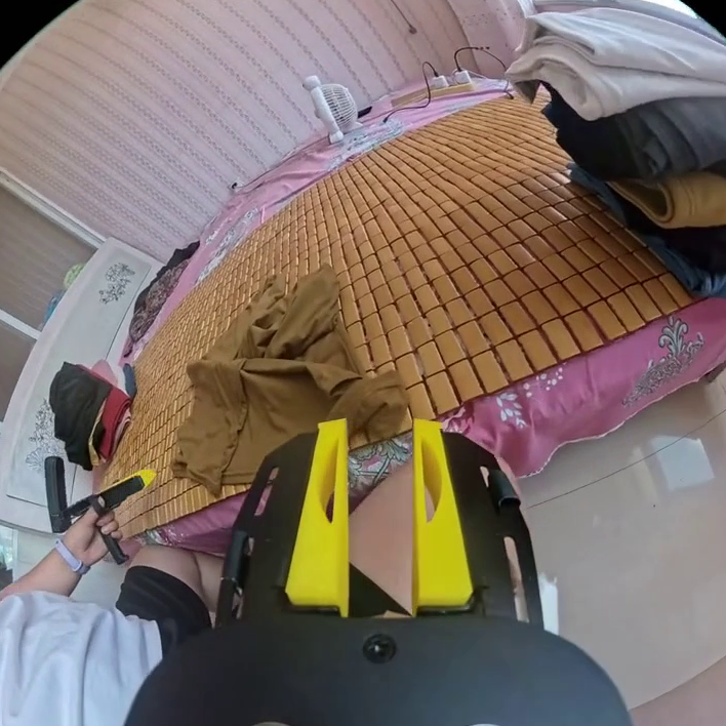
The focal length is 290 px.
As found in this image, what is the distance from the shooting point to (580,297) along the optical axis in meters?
0.247

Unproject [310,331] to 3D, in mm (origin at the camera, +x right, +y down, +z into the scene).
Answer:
(-76, -46, 413)

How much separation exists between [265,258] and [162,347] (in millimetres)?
572

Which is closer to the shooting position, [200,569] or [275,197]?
[200,569]

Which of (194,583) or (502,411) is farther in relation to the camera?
(194,583)

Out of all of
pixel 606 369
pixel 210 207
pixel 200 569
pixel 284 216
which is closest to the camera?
pixel 606 369

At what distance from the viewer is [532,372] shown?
242 millimetres

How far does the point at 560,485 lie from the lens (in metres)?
0.590

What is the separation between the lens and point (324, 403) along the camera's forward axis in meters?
0.352

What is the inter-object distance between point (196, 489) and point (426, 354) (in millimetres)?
445

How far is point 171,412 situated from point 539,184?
89.0 cm

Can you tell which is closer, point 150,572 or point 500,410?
point 500,410

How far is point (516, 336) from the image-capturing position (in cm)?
26.8

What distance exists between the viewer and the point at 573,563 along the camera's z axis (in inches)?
18.46

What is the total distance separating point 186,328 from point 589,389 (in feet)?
3.396

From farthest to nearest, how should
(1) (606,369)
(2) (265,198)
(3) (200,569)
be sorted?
(2) (265,198)
(3) (200,569)
(1) (606,369)

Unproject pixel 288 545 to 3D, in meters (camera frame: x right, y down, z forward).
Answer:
(-0.020, 0.045, 0.063)

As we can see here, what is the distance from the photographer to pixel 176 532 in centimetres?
46.5

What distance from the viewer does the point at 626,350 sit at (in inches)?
8.42

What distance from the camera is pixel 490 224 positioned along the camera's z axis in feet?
1.204

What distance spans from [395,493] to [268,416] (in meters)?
0.231

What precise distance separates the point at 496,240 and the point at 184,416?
2.235ft

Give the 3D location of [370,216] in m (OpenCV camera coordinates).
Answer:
(0.011, -0.292, 0.547)
